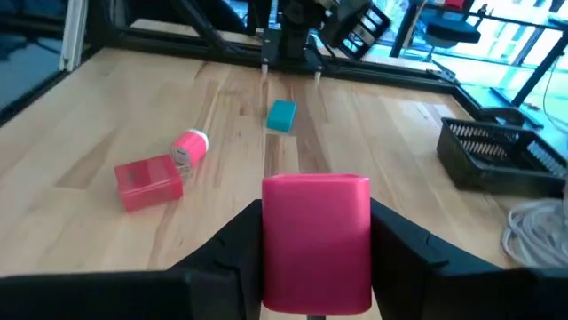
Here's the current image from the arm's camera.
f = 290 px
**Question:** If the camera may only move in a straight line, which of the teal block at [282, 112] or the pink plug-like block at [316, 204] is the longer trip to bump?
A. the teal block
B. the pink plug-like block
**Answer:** A

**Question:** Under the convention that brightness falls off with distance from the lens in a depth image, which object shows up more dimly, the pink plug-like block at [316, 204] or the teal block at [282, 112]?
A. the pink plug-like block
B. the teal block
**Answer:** B

